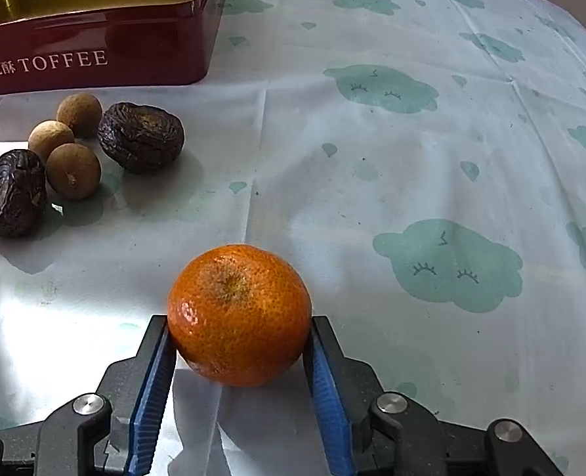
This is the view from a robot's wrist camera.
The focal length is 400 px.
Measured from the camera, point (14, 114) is nineteen centimetres away.
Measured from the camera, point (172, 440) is eleven centimetres away.
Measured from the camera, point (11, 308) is thirteen centimetres away.
